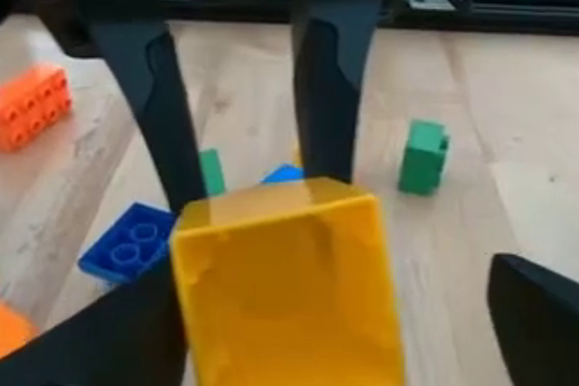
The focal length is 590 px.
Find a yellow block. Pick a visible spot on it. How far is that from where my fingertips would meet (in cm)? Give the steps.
Where the fingertips would meet: pixel (345, 278), depth: about 10.9 cm
Yellow block: pixel (278, 246), depth: about 8.2 cm
Forward = object depth - fingertip depth = 8.2 - 10.9 = -2.7 cm
Right of the fingertips: about -1.2 cm
Down from the fingertips: about -0.9 cm
Total distance = sqrt(forward^2 + right^2 + down^2) = sqrt((-2.7)^2 + (-1.2)^2 + (-0.9)^2) = 3.1 cm
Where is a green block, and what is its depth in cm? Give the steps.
Position in the image: (426, 145)
Edge pixels: (415, 194), (431, 124)
Size in pixels = sqrt((431 - 415)^2 + (194 - 124)^2) = 72 px
Real size: about 4.2 cm
Distance = focal length * real size / size in pixels = 590 * 4.2 / 72 = 34.4 cm
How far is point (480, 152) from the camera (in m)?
0.381
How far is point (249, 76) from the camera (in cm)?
45.5
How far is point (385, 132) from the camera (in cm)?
39.6
